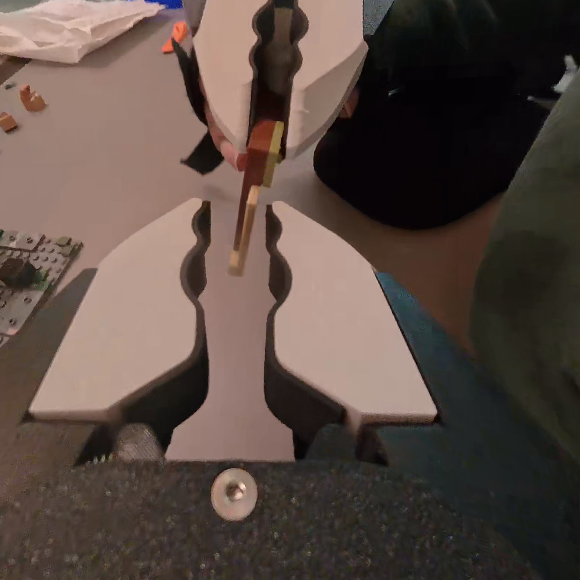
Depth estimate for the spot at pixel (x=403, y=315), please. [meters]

Somewhere near 0.088 m.

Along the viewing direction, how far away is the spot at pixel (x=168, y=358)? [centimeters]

Maybe 7.1 cm.

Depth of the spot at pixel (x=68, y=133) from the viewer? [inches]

13.8 in, roughly.

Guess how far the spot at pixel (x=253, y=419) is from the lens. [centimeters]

20.8 cm or so.

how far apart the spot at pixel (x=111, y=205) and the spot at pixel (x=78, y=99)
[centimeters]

It's about 20.7 cm.

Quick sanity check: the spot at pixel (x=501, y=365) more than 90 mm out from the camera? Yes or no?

Yes

